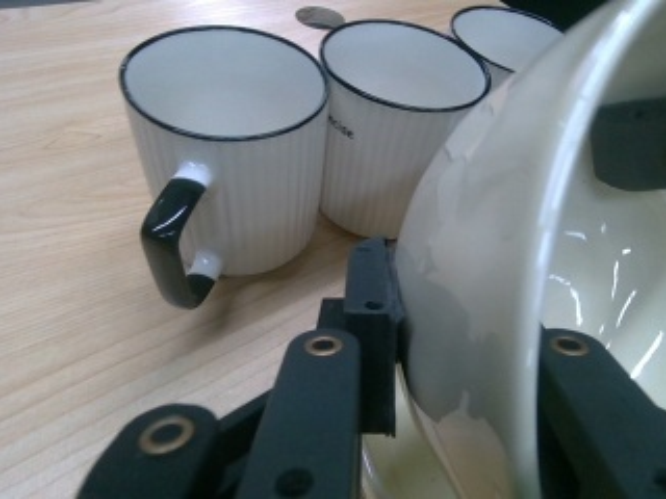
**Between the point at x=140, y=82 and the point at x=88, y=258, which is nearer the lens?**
point at x=140, y=82

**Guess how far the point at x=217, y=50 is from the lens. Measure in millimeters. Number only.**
227

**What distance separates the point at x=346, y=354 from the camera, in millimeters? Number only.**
69

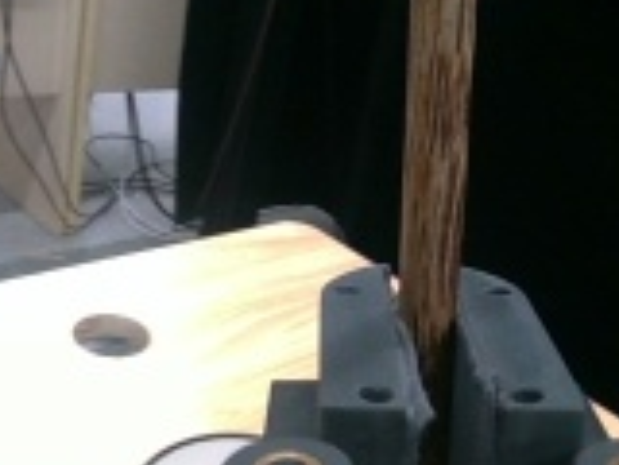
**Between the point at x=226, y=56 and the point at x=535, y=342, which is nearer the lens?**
point at x=535, y=342

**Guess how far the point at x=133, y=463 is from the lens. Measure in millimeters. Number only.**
433

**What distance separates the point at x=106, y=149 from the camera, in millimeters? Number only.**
2079

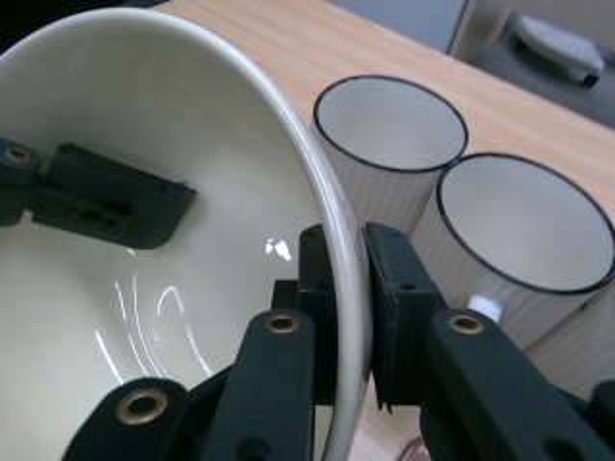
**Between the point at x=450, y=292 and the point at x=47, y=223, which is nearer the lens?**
point at x=47, y=223

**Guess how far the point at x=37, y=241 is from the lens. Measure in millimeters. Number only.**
125

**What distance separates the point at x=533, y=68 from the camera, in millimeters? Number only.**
1743

